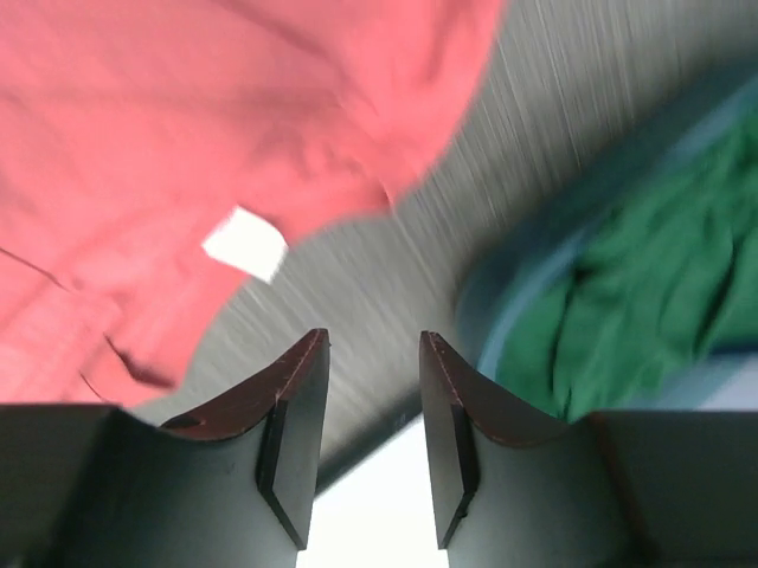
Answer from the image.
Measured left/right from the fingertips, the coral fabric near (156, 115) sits 0.09 m to the left.
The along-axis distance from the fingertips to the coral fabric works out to 0.10 m.
